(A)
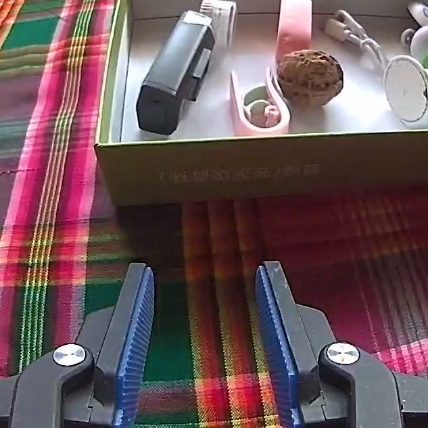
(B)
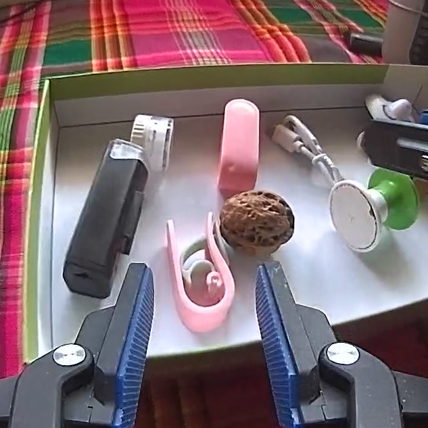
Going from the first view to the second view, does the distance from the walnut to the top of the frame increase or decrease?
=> Increase.
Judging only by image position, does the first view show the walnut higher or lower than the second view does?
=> Higher.
